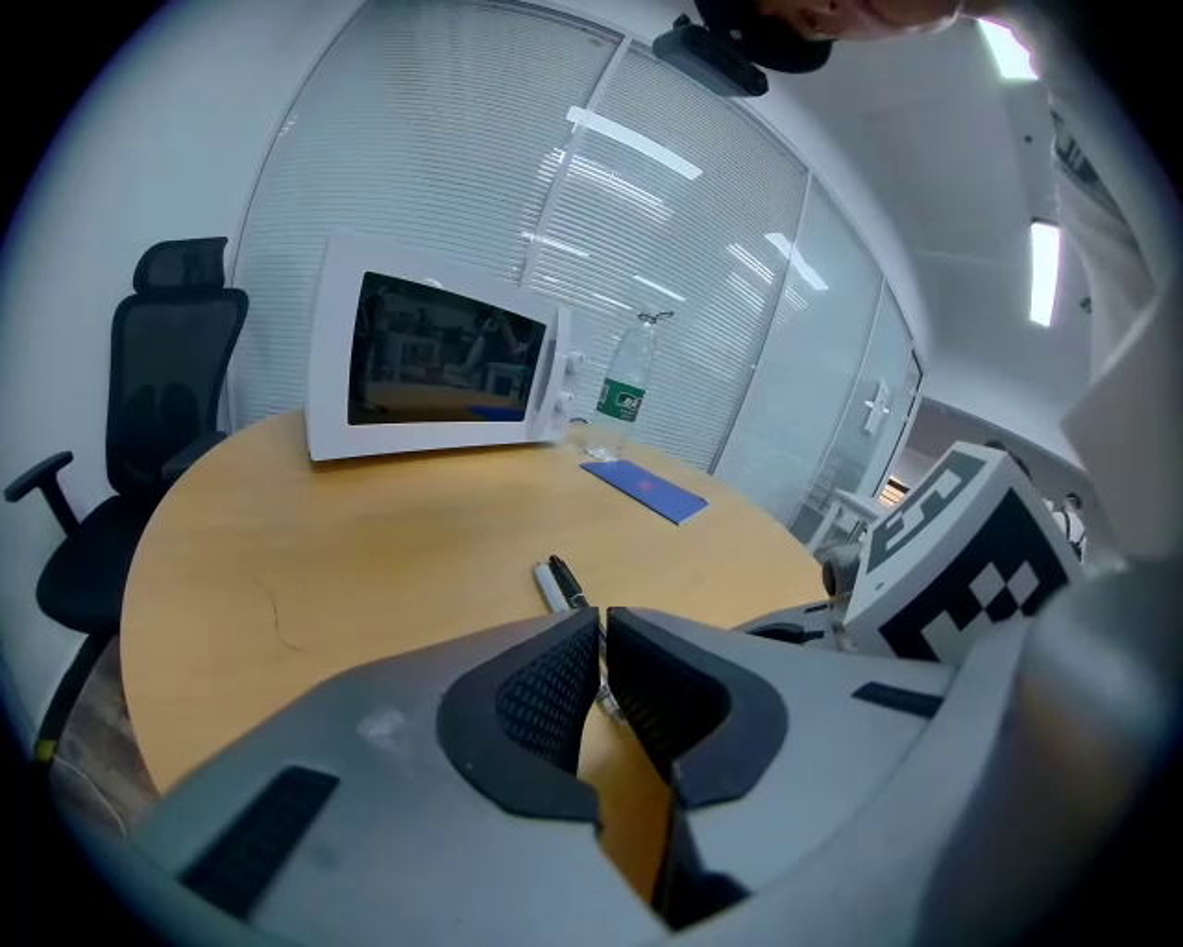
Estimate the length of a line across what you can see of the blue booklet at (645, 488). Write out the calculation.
Actual span ≈ 21.0 cm
Edge pixels: (592, 462), (695, 513)
Span in the image = √((695 − 592)² + (513 − 462)²) = 115 px
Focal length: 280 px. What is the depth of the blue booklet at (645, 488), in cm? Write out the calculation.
Distance from the camera = focal length × actual span / span in the image = 280 × 21.0 / 115 = 51.1 cm
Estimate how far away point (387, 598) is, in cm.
15.7
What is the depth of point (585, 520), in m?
0.336
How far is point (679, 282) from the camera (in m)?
0.930
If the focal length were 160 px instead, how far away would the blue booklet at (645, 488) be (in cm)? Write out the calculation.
Distance from the camera = focal length × actual span / span in the image = 160 × 21.0 / 115 = 29.2 cm
